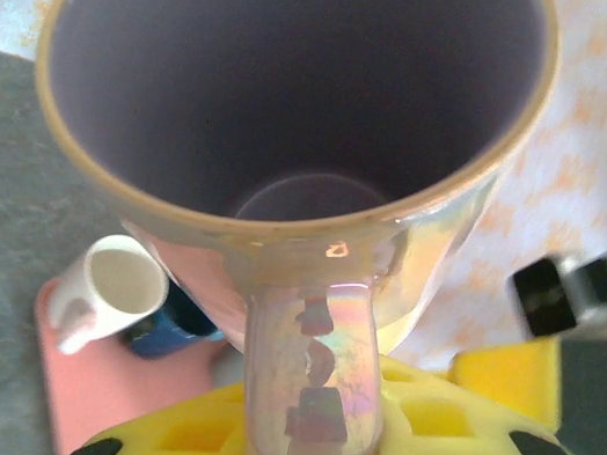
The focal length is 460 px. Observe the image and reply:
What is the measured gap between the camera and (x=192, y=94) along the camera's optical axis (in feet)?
0.380

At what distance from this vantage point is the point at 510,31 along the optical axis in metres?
0.089

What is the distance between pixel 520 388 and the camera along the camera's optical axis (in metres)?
0.165

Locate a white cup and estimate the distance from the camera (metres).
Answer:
(118, 287), 0.431 metres

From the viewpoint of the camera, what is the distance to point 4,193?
47.8 centimetres

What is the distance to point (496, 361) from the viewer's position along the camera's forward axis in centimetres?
17.4

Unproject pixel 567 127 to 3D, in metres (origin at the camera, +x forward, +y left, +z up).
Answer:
(0.632, -0.373, 0.141)

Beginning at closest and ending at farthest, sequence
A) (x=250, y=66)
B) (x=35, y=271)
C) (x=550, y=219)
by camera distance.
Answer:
(x=250, y=66) → (x=35, y=271) → (x=550, y=219)

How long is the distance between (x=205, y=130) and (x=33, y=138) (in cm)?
51.3

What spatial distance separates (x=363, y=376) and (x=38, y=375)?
0.452 metres

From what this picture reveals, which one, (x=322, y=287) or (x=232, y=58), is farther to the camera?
(x=232, y=58)

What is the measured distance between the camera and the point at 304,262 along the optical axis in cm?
6.1

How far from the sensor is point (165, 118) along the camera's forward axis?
10.9 centimetres

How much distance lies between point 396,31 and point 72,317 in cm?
38.7

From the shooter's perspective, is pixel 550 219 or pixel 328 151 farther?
pixel 550 219

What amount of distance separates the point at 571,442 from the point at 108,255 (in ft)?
1.289

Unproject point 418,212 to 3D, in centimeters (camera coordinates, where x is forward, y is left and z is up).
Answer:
(5.7, -1.5, 0.2)

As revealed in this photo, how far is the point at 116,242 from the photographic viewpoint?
431 millimetres
